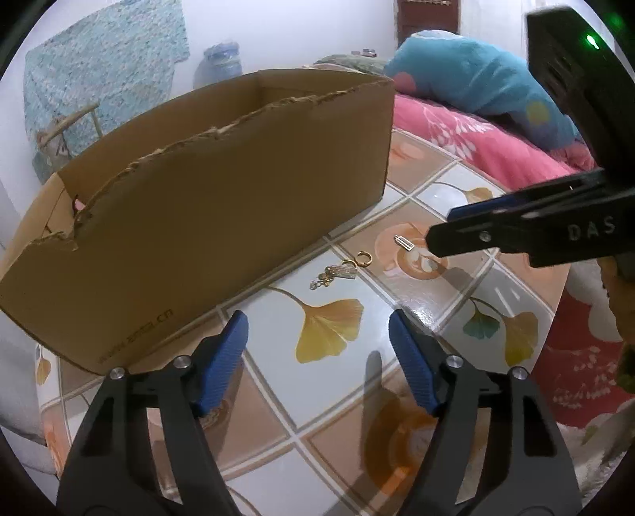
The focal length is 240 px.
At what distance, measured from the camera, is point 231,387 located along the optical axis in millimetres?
120

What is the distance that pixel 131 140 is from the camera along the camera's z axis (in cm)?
20.2

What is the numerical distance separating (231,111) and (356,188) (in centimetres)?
21.8

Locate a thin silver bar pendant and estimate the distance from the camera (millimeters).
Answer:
(404,242), 186 millimeters

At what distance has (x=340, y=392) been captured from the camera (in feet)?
0.38

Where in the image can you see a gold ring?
[364, 259]

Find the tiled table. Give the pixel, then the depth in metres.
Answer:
(468, 286), 0.155 metres

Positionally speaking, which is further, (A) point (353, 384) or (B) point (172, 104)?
(B) point (172, 104)

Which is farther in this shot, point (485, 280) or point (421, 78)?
point (421, 78)

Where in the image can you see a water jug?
[222,63]

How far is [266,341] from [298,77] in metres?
0.25

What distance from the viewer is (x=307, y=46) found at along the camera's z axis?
1559mm

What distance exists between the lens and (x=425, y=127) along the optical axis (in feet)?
1.09

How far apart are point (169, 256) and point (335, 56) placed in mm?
775

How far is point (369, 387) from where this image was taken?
117mm

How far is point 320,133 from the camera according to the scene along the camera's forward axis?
0.428ft

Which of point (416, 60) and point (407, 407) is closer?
point (407, 407)

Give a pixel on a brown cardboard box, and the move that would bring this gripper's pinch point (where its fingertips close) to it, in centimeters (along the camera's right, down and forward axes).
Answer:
[206,206], offset (-5.6, -5.8, -2.0)

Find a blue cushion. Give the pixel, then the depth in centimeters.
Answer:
(468, 79), 30.7 centimeters

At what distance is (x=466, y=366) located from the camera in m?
0.07

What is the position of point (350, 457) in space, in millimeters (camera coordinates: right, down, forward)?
(16, 104, 91)

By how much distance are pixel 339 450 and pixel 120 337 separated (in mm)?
145

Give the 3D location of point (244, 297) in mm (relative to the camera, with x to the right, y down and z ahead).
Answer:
(-52, 31, 162)
